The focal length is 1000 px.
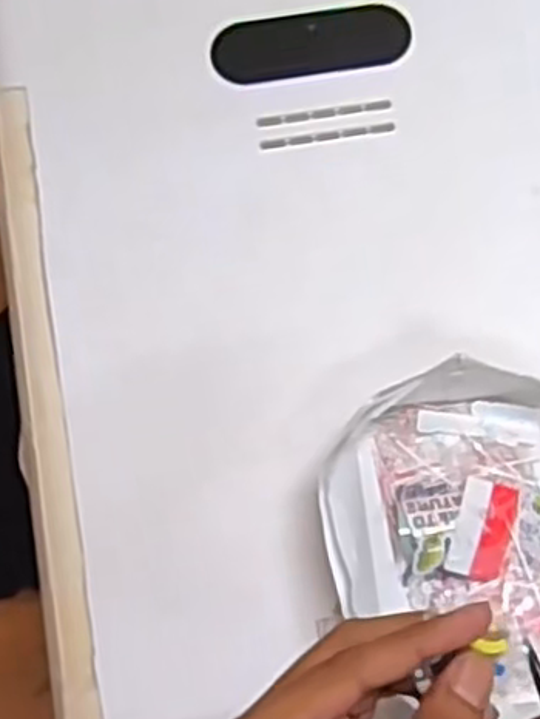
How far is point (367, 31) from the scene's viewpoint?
2.136ft

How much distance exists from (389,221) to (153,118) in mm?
157

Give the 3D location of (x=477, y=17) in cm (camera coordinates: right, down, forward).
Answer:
(13.0, -20.8, 63.9)

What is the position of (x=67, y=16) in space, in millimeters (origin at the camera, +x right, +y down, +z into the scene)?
(-121, -207, 671)

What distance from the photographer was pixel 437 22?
0.644 m

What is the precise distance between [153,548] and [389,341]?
0.595 feet

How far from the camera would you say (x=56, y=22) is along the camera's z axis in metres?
0.671

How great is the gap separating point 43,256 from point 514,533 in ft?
1.042

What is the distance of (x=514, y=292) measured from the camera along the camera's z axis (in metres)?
0.592

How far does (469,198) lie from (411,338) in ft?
0.308

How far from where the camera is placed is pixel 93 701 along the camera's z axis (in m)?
0.538

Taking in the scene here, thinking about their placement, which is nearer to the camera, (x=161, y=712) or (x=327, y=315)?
(x=161, y=712)

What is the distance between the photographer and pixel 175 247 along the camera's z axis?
61.6 cm

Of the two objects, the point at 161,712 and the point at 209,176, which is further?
the point at 209,176

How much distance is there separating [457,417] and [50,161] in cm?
28.9

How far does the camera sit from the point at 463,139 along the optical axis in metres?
0.619

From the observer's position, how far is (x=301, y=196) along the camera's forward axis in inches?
24.53

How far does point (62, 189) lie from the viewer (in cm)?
63.2

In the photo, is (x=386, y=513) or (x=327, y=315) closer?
(x=386, y=513)

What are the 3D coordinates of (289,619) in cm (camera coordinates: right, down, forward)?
(1.1, 14.6, 54.8)

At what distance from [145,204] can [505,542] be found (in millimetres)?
291
